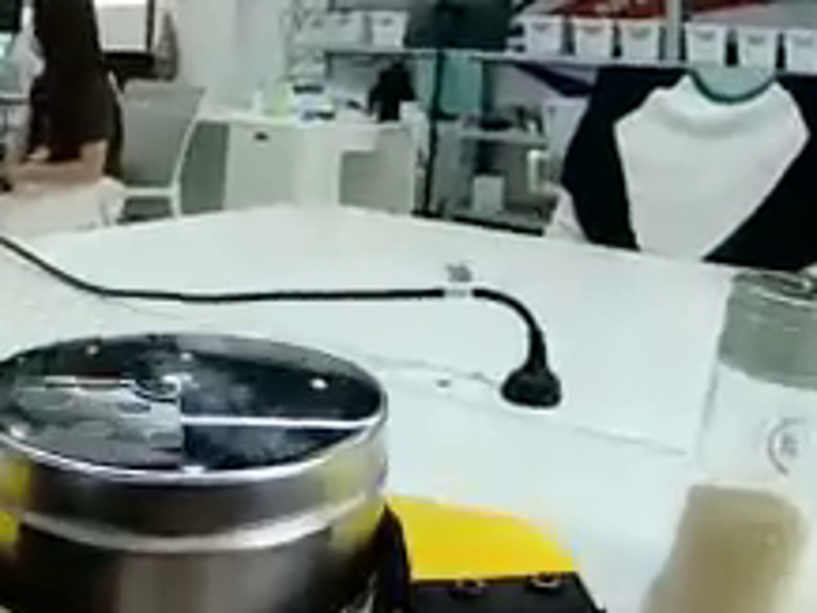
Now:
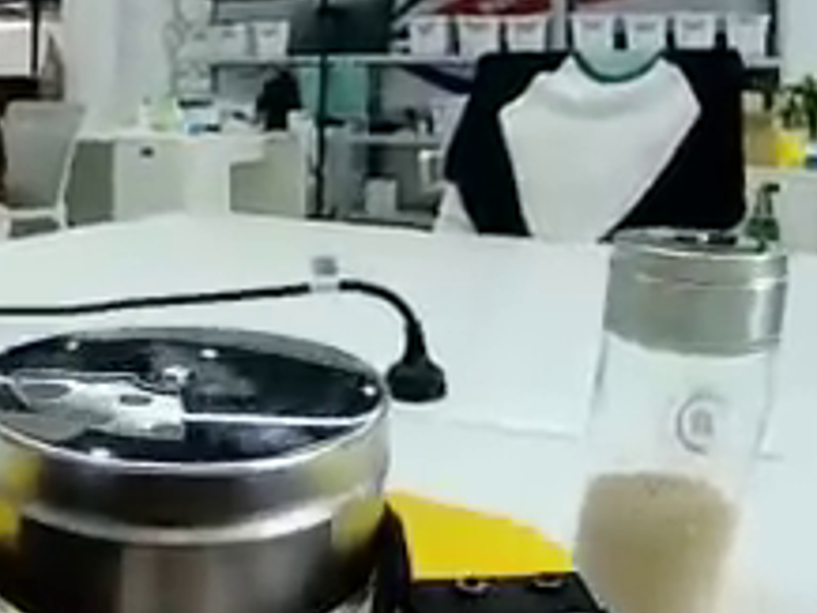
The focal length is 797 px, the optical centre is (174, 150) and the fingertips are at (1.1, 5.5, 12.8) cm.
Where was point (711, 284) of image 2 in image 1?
[810, 327]
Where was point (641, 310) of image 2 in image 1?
[750, 345]
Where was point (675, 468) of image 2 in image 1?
[762, 485]
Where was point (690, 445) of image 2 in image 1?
[777, 465]
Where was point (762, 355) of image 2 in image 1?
out of view
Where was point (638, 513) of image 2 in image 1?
[726, 523]
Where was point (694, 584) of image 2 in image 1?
[769, 591]
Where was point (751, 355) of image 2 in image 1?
out of view
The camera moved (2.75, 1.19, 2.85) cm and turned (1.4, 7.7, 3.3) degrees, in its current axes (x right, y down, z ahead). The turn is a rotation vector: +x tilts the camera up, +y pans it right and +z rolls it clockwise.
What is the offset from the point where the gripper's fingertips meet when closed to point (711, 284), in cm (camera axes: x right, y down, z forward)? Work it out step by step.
In image 1: (810, 327)
Lens distortion: too large to triangulate
Estimated depth ≈ 16.1 cm
Right of the camera ≈ 13.2 cm
Down from the camera ≈ 3.3 cm
From the fingertips = (right, down, depth) − fingertips = (13.2, 3.3, 16.1) − (1.1, 5.5, 12.8) = (12.1, -2.2, 3.3) cm
Between the fingers? no
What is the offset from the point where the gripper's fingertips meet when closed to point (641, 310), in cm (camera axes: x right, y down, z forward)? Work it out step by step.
In image 1: (750, 345)
Lens distortion: too large to triangulate
Estimated depth ≈ 17.4 cm
Right of the camera ≈ 11.9 cm
Down from the camera ≈ 4.1 cm
From the fingertips = (right, down, depth) − fingertips = (11.9, 4.1, 17.4) − (1.1, 5.5, 12.8) = (10.8, -1.4, 4.6) cm
Between the fingers? no
